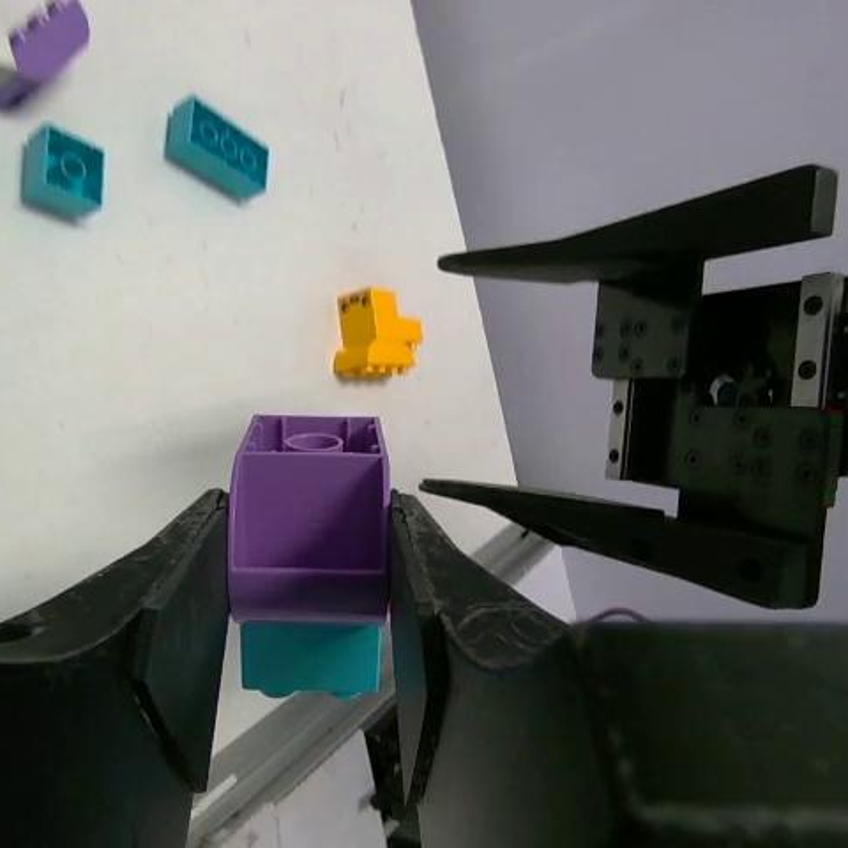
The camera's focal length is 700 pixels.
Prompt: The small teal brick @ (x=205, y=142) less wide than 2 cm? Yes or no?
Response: No

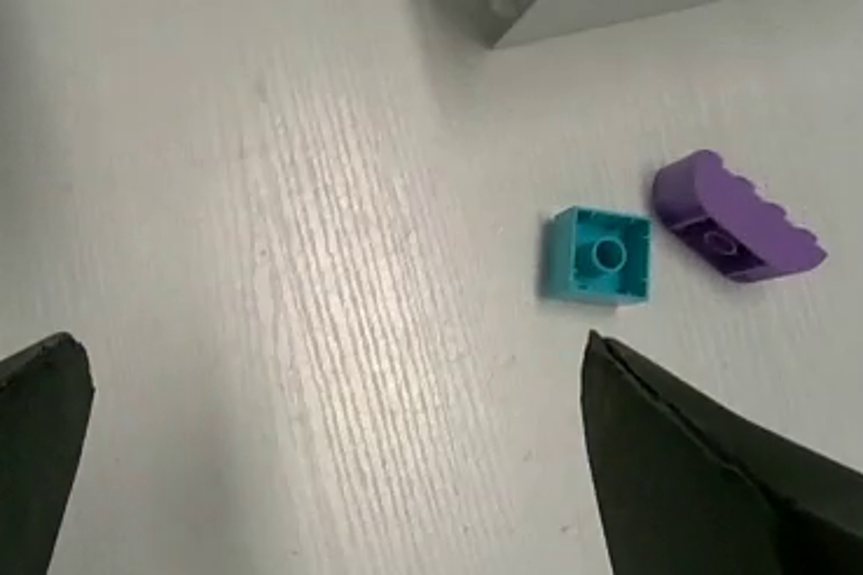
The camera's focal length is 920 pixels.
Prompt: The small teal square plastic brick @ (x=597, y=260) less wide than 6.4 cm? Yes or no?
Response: Yes

